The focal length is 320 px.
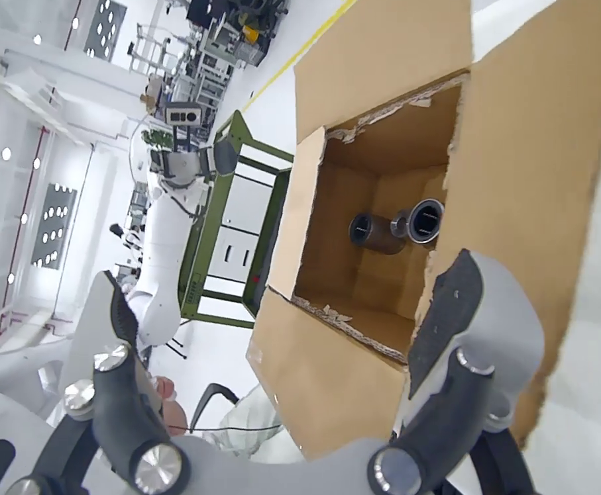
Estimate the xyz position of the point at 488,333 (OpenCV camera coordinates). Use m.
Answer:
(0.044, 0.020, 0.074)

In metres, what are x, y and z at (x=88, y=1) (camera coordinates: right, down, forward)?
(-3.910, -4.545, 5.417)

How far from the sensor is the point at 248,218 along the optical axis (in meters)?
2.234

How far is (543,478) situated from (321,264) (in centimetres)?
37.4

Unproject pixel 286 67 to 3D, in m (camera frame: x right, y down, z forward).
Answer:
(-0.162, -1.817, 3.166)

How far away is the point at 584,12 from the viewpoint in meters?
0.132

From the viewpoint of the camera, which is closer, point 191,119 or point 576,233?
point 576,233

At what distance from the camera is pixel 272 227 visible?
1.420 metres

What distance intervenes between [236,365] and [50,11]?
6764 millimetres

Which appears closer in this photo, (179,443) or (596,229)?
(179,443)

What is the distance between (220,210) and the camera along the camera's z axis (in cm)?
102.4

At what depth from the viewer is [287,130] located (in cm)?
278.7

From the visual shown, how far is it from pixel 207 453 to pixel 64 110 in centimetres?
802.6

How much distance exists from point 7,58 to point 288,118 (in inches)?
207.20

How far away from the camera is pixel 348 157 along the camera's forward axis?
0.486 m

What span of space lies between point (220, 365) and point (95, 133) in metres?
5.841

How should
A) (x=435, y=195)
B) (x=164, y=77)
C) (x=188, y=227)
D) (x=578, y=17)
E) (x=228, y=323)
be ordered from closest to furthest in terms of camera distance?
(x=578, y=17)
(x=435, y=195)
(x=188, y=227)
(x=228, y=323)
(x=164, y=77)

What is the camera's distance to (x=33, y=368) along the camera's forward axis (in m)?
0.445

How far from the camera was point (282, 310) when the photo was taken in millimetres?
433

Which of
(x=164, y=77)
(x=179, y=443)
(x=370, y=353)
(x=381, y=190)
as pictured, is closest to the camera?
(x=179, y=443)

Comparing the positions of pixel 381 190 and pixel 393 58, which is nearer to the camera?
pixel 393 58

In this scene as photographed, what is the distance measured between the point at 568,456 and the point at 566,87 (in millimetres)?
297

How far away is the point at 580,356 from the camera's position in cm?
26.5
